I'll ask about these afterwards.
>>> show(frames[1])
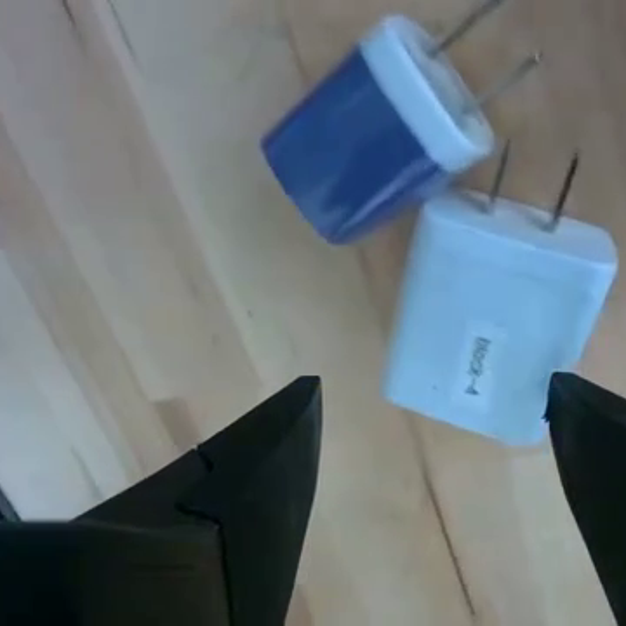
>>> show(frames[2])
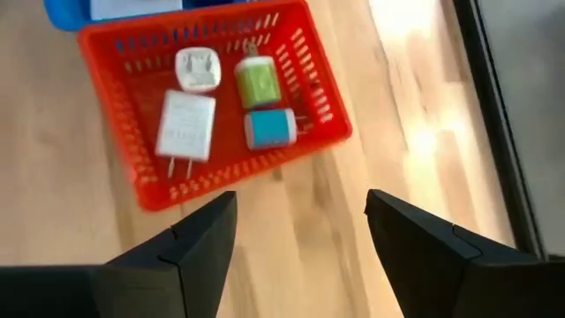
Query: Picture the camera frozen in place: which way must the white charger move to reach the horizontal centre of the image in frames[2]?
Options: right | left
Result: right
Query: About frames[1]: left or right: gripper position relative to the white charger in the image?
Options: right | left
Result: left
